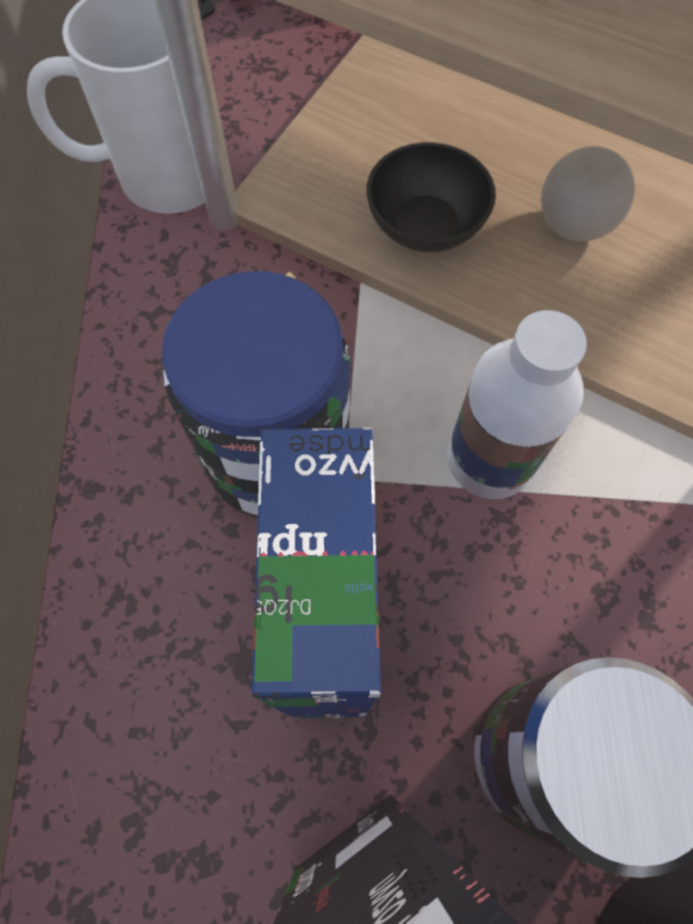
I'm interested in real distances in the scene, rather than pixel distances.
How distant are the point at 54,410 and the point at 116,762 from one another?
18.74 inches

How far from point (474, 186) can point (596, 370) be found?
0.485 feet

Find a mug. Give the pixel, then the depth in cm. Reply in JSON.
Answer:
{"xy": [124, 102], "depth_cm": 40.1}

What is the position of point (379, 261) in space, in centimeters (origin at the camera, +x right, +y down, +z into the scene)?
(2.2, -13.3, 45.5)

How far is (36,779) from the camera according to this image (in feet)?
1.14

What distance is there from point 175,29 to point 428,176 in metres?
0.19

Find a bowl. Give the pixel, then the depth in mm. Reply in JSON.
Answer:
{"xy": [430, 196], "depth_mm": 471}

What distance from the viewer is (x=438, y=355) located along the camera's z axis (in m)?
0.44

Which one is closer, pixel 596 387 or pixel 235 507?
pixel 235 507

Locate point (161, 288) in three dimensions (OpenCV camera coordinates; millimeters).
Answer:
(-124, -116, 460)

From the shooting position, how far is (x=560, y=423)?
1.049 feet

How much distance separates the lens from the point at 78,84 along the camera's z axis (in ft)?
2.69

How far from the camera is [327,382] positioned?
0.960ft

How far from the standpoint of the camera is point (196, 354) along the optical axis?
0.30m

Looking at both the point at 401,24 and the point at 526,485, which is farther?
the point at 526,485

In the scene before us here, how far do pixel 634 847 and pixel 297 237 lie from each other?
38.5 cm

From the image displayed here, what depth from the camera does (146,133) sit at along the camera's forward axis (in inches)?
16.60

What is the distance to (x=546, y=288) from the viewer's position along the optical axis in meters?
0.45

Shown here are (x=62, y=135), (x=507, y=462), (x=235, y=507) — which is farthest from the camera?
(x=62, y=135)
